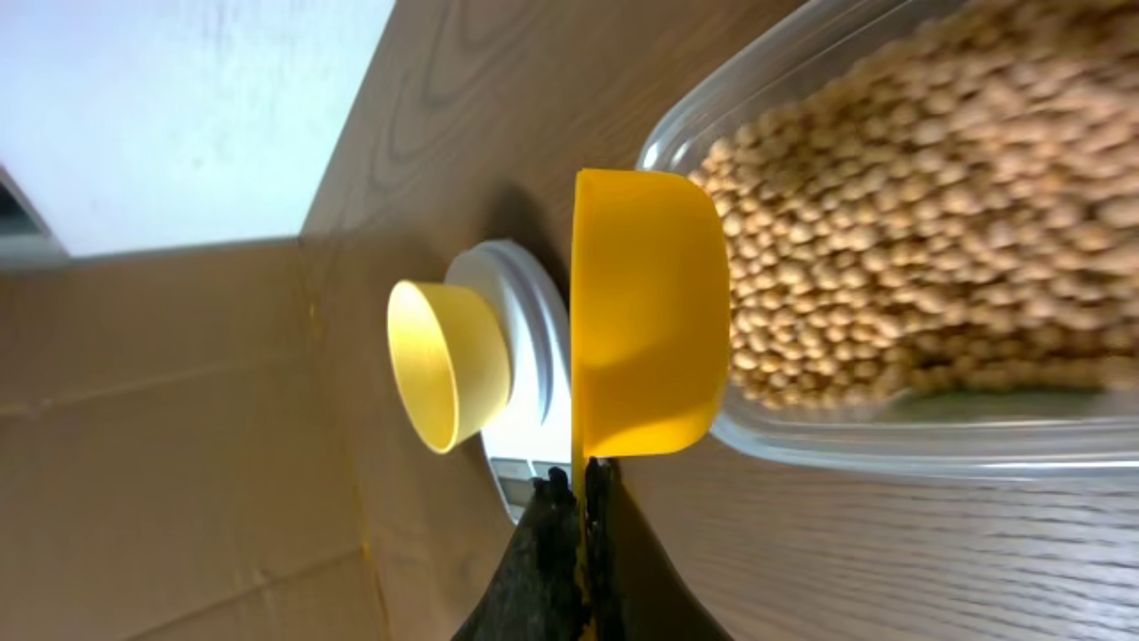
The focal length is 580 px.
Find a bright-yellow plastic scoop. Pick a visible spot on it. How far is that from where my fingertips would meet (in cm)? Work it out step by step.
Where the fingertips would meet: at (562, 529), depth ≈ 9.5 cm
Bright-yellow plastic scoop: at (650, 321), depth ≈ 10.6 cm
Forward = object depth - fingertip depth = 10.6 - 9.5 = 1.1 cm
Right of the fingertips ≈ 1.6 cm
Down from the fingertips ≈ -3.4 cm
Straight-line distance = sqrt(forward^2 + right^2 + down^2) = sqrt(1.1^2 + 1.6^2 + (-3.4)^2) = 3.9 cm
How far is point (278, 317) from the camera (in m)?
1.08
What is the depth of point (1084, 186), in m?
0.12
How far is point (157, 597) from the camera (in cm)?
91.1
